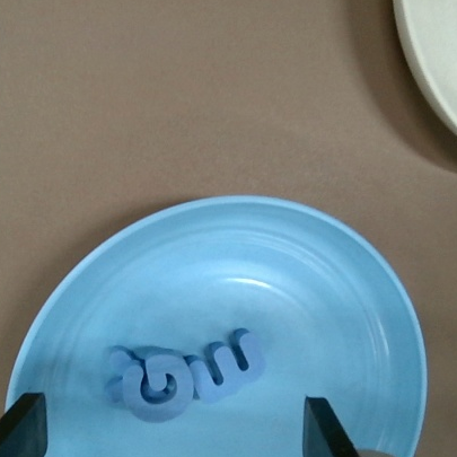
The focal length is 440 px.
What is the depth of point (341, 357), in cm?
22.8
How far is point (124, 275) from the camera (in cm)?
19.3
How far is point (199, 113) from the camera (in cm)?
20.3
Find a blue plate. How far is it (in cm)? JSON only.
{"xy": [205, 269], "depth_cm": 20.6}
